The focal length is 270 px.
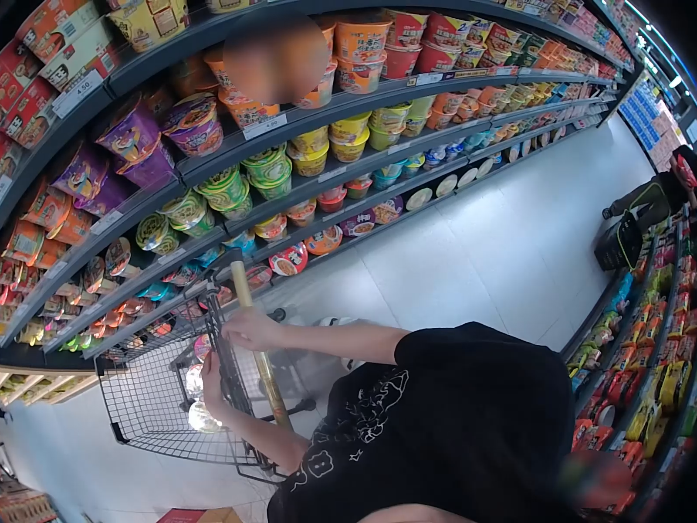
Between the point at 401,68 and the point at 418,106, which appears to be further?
the point at 418,106

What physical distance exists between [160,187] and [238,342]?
399 mm

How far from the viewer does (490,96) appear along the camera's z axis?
0.86m

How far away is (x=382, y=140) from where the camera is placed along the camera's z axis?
84.8 cm

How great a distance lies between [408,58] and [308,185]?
1.651 feet

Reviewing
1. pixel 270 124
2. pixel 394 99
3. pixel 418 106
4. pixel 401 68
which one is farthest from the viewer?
pixel 418 106

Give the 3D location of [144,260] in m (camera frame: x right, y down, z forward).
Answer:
(-0.668, -0.006, 0.696)

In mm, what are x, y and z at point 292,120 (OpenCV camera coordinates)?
(-122, -326, 547)

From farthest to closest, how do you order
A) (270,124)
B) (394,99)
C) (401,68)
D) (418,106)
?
(418,106) → (394,99) → (401,68) → (270,124)

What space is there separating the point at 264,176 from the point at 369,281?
0.96 metres

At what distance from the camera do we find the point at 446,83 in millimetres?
653

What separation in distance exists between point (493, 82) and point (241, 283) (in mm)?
1107

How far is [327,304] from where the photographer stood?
1438 mm

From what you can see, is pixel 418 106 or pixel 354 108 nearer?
pixel 354 108

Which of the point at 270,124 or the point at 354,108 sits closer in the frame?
the point at 270,124

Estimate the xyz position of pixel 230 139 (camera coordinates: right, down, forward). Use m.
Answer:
(-0.264, -0.283, 0.524)

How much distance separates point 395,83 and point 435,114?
0.37 meters

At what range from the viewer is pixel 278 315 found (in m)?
1.28

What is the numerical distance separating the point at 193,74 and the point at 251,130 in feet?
0.89

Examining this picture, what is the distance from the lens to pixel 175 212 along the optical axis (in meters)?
0.59

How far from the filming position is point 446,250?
162.9 centimetres

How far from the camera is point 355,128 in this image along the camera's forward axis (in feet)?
2.36

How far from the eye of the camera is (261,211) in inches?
32.42
